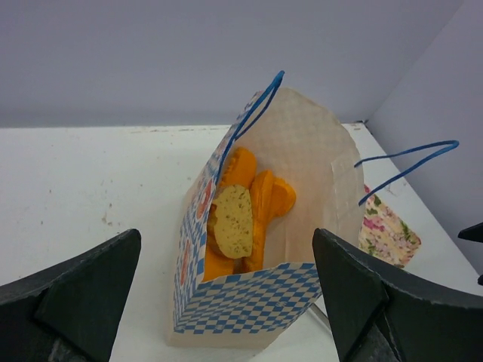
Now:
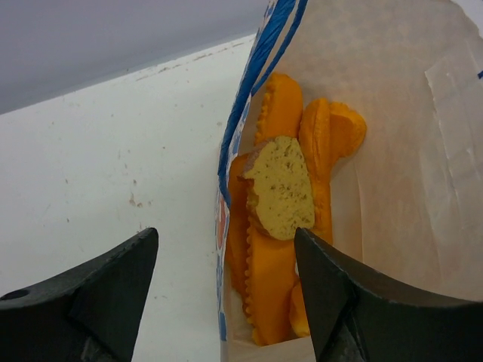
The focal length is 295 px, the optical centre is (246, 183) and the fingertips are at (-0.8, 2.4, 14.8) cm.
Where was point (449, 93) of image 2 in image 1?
[341, 174]
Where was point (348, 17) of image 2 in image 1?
[291, 124]
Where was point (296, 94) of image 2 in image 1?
[253, 163]
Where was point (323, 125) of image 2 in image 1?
[268, 186]
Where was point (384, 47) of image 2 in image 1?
[310, 146]
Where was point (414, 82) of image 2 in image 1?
[325, 169]
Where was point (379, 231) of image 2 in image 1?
[296, 266]
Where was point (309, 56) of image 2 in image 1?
[265, 142]
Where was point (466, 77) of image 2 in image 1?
[349, 166]
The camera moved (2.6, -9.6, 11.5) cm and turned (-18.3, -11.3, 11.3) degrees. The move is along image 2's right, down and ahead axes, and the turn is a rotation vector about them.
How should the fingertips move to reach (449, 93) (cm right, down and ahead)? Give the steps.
Same point in image 1: (341, 174)
Lens distortion: small
With the camera's turn undone = (341, 174) rotated by (18.3, 11.3, -11.3) degrees = (407, 41)
Disparity in y = 41 - 93 = -52 px
Pixels from centre = 41 - 183 = -142 px
Depth = (focal length × move down - pixels from centre × move ahead) / disparity = (295 × (-9.6) - (-142) × 11.5) / (-52) = (-2832 - (-1633)) / (-52) = -1199 / (-52) = 23.1 cm
Right of the camera ≈ 16.1 cm
Down from the camera ≈ -7.2 cm
Offset = (right, down, depth) - fingertips = (16.1, -7.2, 23.1) - (-0.8, 2.4, 14.8) = (16.9, -9.6, 8.3) cm
Is that point where the fingertips would close? no
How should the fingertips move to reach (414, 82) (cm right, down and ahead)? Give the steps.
Same point in image 1: (325, 169)
Lens distortion: small
With the camera's turn undone = (325, 169) rotated by (18.3, 11.3, -11.3) degrees = (386, 40)
Disparity in y = 40 - 82 = -42 px
Pixels from centre = 40 - 183 = -143 px
Depth = (focal length × move down - pixels from centre × move ahead) / disparity = (295 × (-9.6) - (-143) × 11.5) / (-42) = (-2832 - (-1644.5)) / (-42) = -1187.5 / (-42) = 28.3 cm
Right of the camera ≈ 16.4 cm
Down from the camera ≈ -9.8 cm
Offset = (right, down, depth) - fingertips = (16.4, -9.8, 28.3) - (-0.8, 2.4, 14.8) = (17.2, -12.2, 13.5) cm
Is that point where the fingertips would close? no
